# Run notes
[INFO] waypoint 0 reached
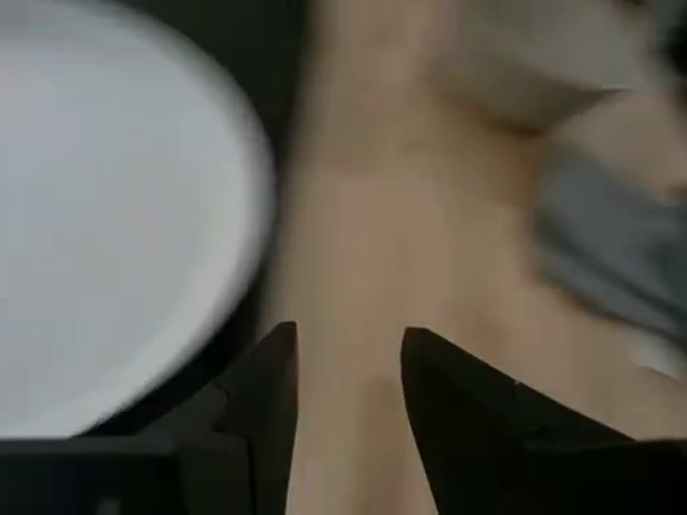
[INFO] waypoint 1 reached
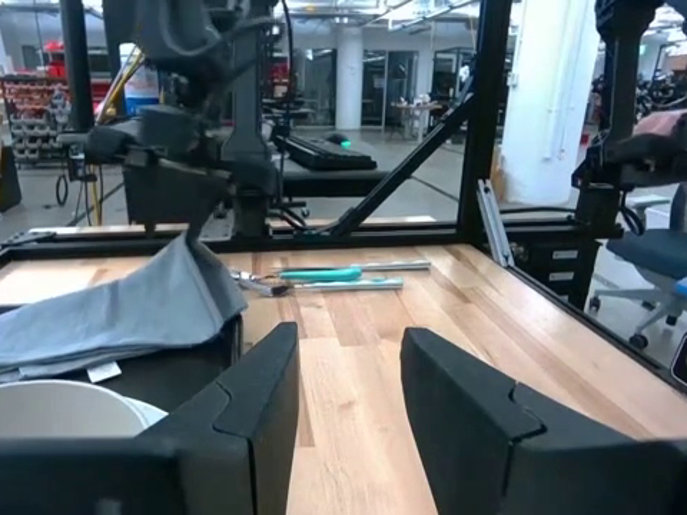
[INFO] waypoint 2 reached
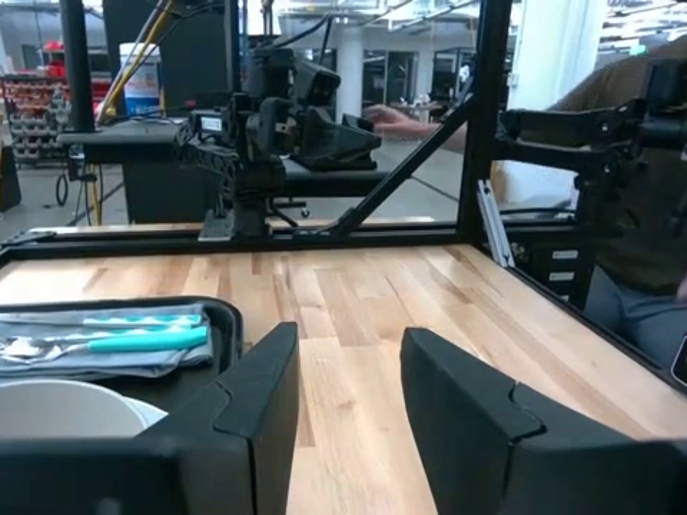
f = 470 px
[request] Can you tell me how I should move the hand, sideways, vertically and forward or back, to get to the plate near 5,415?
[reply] 19.3 cm left, 12.6 cm down and 13.0 cm forward.
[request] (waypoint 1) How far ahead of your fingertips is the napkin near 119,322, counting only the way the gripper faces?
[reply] 31.3 cm.
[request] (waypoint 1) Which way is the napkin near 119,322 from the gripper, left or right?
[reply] Left.
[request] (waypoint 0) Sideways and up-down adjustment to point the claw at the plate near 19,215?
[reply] 14.8 cm left and 0.2 cm up.
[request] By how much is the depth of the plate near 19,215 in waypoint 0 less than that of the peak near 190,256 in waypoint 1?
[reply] 25.9 cm.
